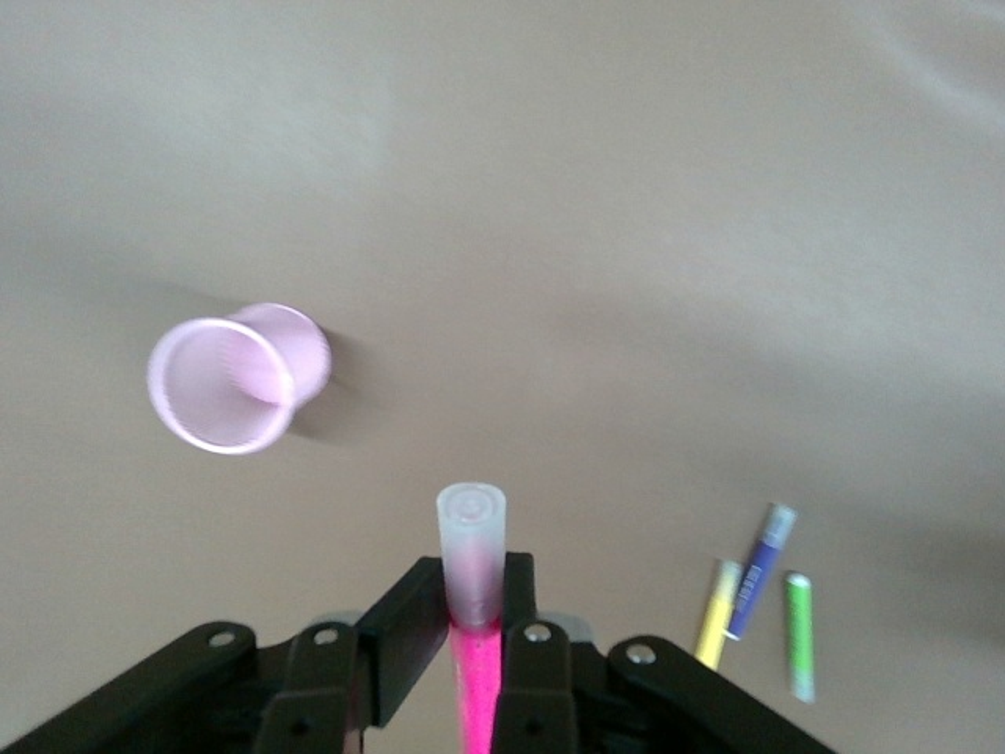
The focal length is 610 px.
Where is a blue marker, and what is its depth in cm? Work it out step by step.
Location: (779, 522)
Opposite edges: (731, 638), (786, 506)
Size in pixels = √((786 - 731)² + (638 - 506)²) = 143 px
True size ≈ 13.1 cm
Distance = focal length × true size / size in pixels = 610 × 13.1 / 143 = 55.9 cm
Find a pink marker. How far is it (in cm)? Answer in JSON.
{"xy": [473, 509], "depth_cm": 13.4}
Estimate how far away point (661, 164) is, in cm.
44.9
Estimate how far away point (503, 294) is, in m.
0.47
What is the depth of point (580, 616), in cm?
54.8
